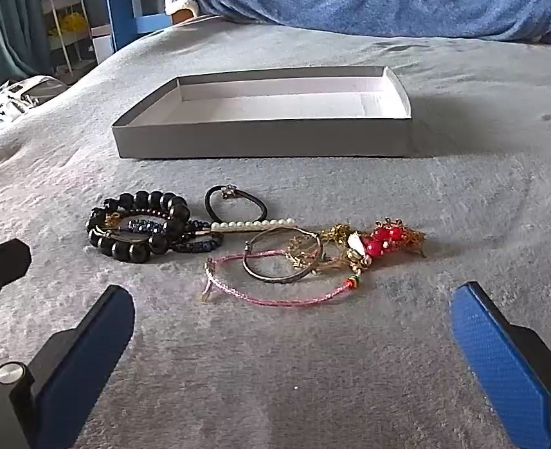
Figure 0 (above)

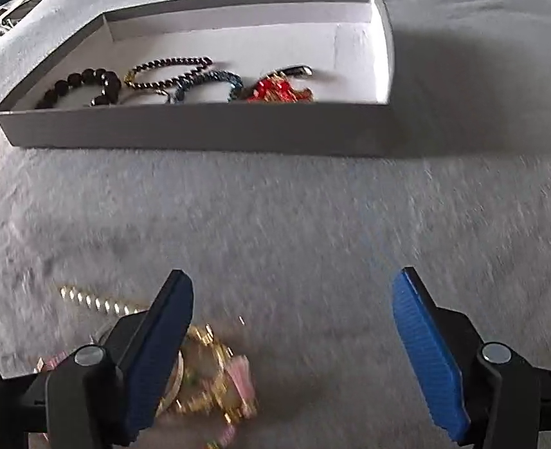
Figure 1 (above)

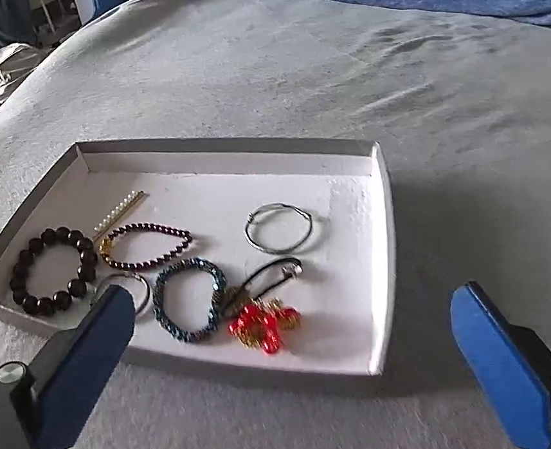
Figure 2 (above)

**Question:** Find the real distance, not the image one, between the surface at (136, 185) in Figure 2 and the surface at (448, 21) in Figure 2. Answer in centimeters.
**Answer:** Around 63.5 cm.

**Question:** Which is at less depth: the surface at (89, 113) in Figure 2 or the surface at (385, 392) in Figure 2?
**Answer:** The surface at (385, 392) in Figure 2 is nearer the lens.

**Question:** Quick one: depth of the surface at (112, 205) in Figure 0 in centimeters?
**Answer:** Approximately 30.1 cm.

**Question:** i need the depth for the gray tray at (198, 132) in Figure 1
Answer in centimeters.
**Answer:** Estimated at 22.3 cm.

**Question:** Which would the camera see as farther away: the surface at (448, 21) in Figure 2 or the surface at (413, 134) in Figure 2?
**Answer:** Farther: the surface at (448, 21) in Figure 2

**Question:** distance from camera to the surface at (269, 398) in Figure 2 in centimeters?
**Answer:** Around 20.8 cm.

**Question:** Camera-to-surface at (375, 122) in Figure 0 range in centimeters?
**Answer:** The surface at (375, 122) in Figure 0 sits about 32.4 cm away.

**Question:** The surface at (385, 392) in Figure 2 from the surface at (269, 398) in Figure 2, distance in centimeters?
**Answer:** approx 6.4 cm

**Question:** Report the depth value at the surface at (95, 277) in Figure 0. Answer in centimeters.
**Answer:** 23.8 cm from the camera.

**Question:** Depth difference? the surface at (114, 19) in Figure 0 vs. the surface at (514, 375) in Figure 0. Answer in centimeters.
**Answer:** Something like 170.0 cm.

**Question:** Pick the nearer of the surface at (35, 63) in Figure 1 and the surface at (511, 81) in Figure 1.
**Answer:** That's the surface at (511, 81) in Figure 1.

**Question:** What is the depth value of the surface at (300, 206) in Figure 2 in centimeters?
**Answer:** Maybe 30.7 cm.

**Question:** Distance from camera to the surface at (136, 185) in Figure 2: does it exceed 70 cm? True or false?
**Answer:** false

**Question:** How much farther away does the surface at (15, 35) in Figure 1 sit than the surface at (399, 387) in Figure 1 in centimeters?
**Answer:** It's 31.1 cm farther away.

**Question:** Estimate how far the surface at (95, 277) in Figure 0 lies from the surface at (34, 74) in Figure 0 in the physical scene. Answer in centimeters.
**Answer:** Somewhere around 201.7 cm.

